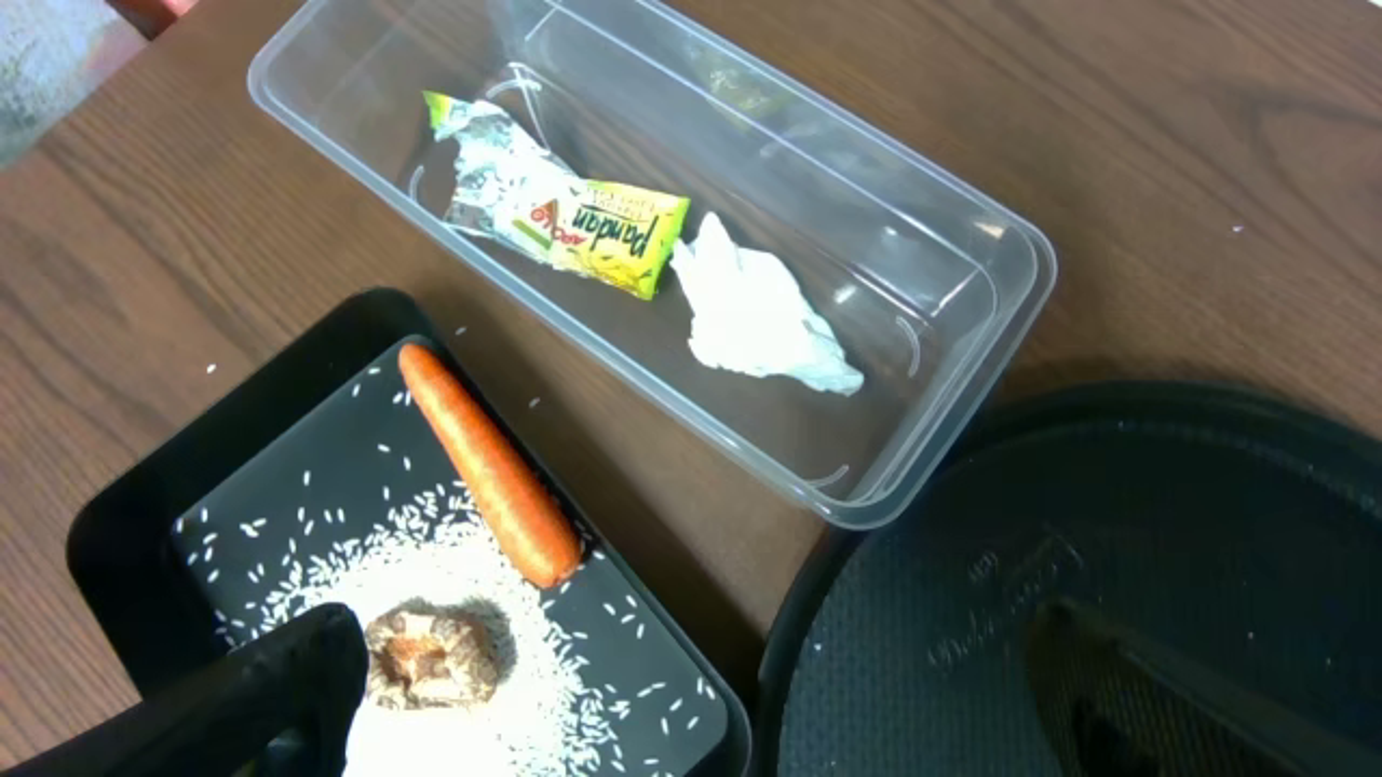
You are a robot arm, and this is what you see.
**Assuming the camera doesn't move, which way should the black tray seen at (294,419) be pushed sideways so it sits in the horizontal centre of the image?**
right

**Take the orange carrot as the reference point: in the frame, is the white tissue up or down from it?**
up

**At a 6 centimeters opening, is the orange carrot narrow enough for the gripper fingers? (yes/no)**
yes

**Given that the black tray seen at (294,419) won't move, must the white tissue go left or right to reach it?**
left

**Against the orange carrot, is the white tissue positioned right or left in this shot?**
right

